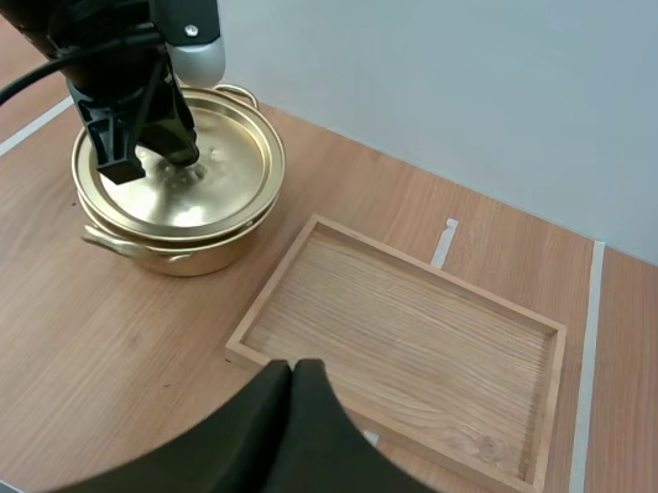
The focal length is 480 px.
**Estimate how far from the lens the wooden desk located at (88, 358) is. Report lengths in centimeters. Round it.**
38

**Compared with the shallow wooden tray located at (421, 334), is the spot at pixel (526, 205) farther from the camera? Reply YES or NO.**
YES

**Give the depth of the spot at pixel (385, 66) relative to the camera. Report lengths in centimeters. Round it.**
49

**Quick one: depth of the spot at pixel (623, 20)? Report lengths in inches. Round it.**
14

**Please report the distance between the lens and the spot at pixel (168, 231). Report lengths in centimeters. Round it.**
37

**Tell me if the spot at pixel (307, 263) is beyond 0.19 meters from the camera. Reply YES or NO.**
YES

